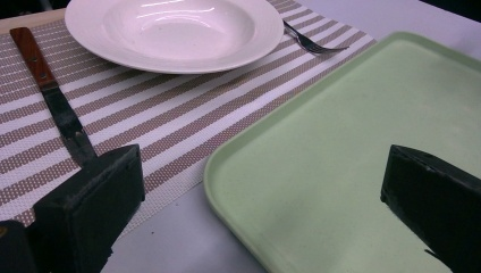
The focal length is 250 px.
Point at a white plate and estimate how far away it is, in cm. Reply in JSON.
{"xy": [174, 36], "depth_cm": 26.7}
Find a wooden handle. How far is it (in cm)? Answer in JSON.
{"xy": [20, 33], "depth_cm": 23.5}
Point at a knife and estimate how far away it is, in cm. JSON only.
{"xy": [75, 140], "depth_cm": 17.6}
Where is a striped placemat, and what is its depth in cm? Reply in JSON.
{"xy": [177, 114], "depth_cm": 20.6}
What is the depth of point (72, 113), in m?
0.190
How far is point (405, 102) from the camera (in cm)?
25.3
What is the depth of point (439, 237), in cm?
6.8
